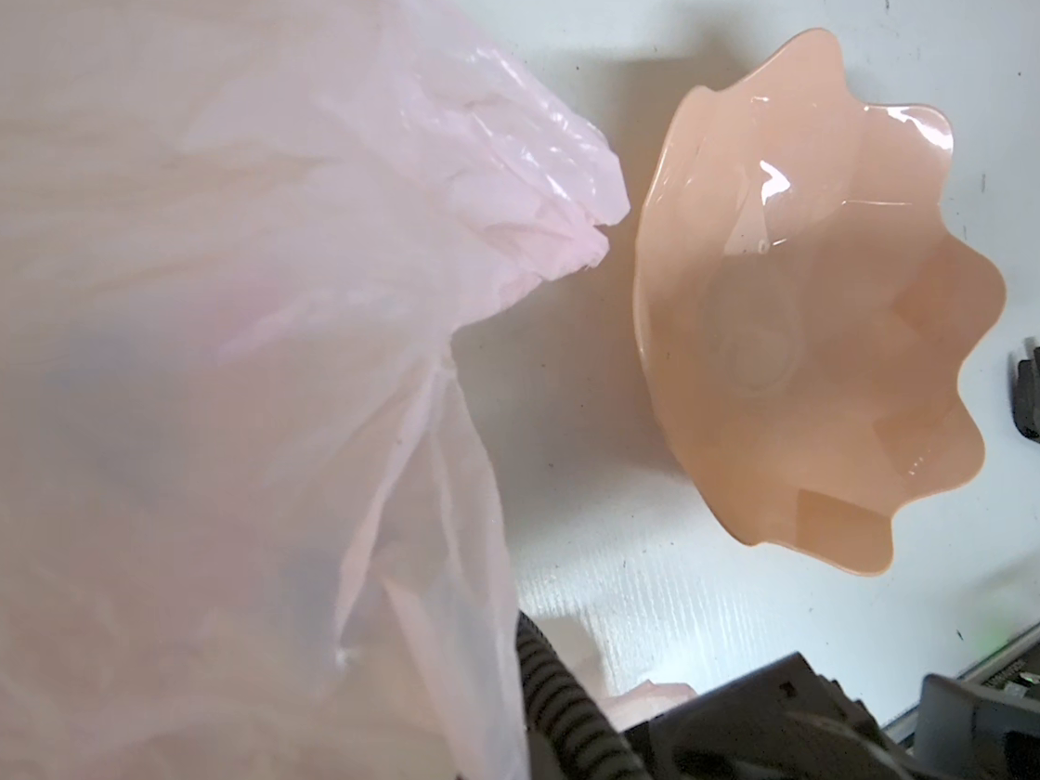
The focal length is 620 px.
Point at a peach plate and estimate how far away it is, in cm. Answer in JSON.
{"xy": [815, 306], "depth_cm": 38.3}
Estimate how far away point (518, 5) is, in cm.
31.5
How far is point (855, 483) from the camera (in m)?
0.356
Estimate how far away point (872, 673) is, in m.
0.401
